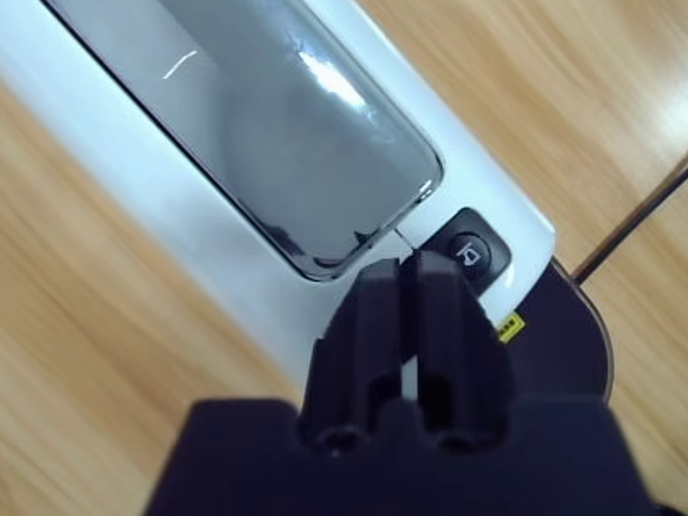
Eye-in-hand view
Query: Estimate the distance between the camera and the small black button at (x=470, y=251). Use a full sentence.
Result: Seen from the camera, the small black button at (x=470, y=251) lies at a depth of 0.130 m.
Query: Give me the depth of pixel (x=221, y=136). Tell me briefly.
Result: Pixel (x=221, y=136) lies at roughly 0.135 m from the camera.
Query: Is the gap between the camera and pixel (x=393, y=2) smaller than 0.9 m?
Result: Yes
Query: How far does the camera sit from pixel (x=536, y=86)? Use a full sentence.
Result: From where the picture was taken, pixel (x=536, y=86) is about 0.361 m away.
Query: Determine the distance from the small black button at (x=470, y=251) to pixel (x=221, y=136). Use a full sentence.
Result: Taking depth into account, the small black button at (x=470, y=251) and pixel (x=221, y=136) are 0.073 m apart.
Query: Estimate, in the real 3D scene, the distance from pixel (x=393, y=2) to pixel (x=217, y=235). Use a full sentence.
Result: The segment joining pixel (x=393, y=2) and pixel (x=217, y=235) has a length of 0.292 m.
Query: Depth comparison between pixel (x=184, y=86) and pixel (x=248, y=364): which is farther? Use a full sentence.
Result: Of the two, pixel (x=184, y=86) and pixel (x=248, y=364), the farther is pixel (x=248, y=364).
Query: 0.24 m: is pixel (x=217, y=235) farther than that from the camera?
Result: No
